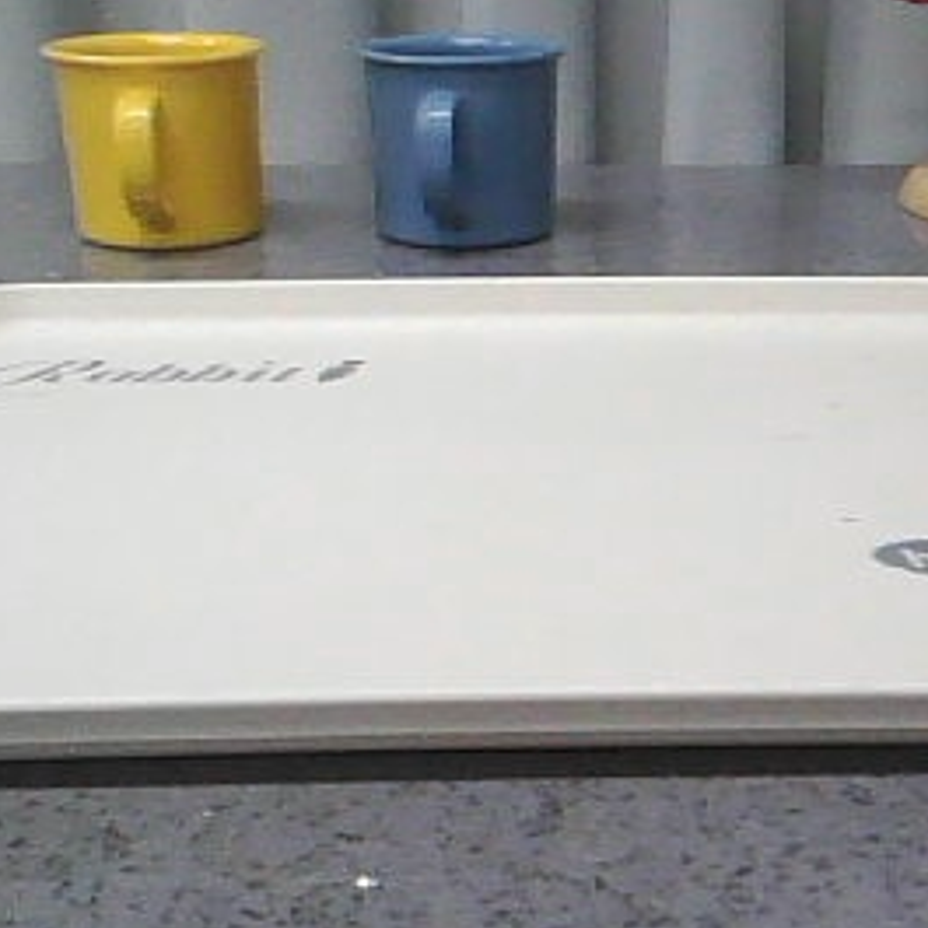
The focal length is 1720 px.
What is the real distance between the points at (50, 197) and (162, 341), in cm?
32.6
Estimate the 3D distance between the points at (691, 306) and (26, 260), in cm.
41.4
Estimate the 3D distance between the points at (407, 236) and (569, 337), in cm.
13.9
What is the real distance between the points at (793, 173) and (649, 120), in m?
0.076
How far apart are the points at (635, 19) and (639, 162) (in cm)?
6.6
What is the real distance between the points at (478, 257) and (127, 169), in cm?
12.3
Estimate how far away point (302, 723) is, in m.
0.266
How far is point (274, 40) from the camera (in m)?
0.754
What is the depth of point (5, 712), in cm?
26.4
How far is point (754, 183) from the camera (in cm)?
77.7
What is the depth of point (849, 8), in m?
0.779
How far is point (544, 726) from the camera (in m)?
0.268
